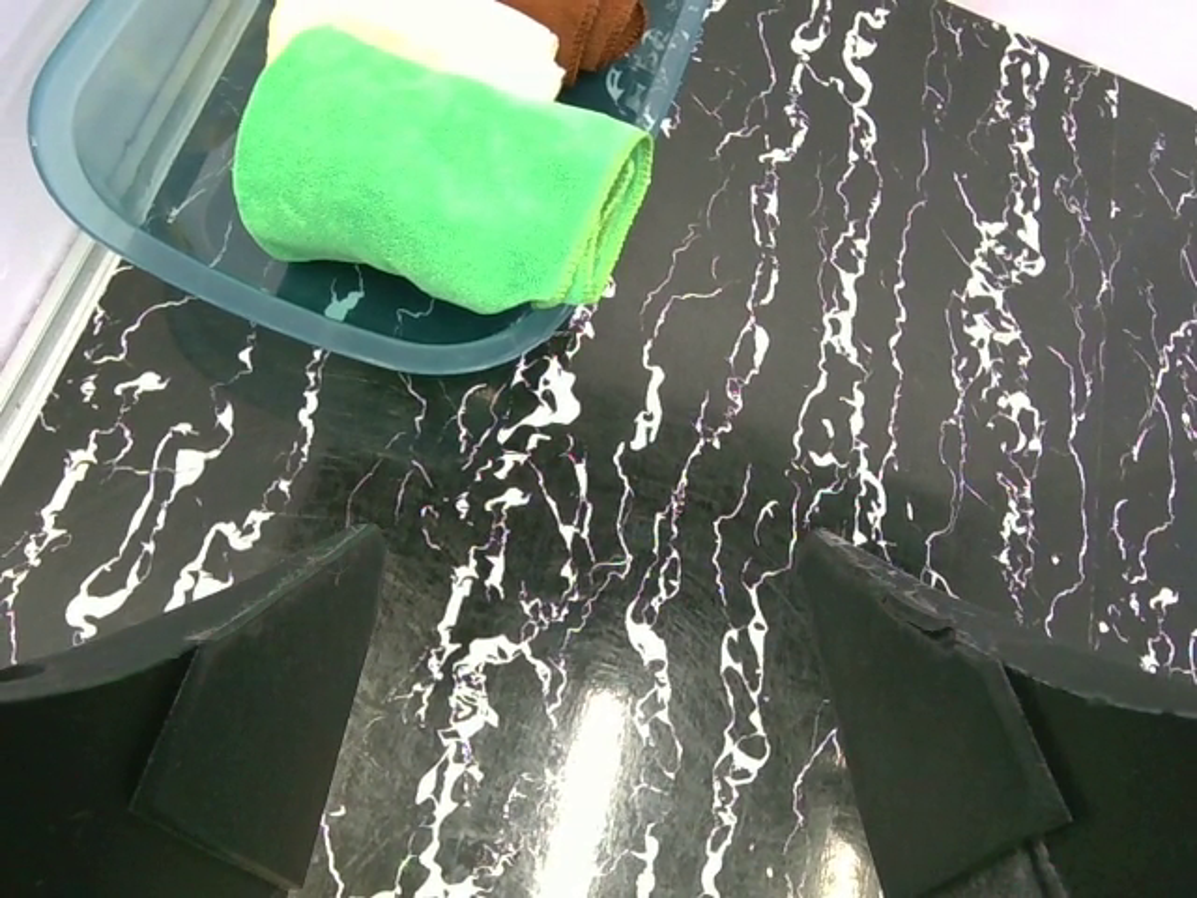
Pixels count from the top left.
Question: How wide is the green towel seen at <446, 182>, so I know how far to open the claw, in inches? Answer in JSON.
Answer: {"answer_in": 3.6}

Question: The green towel seen at <446, 182>, length end to end, in inches? Answer in JSON.
Answer: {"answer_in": 7.0}

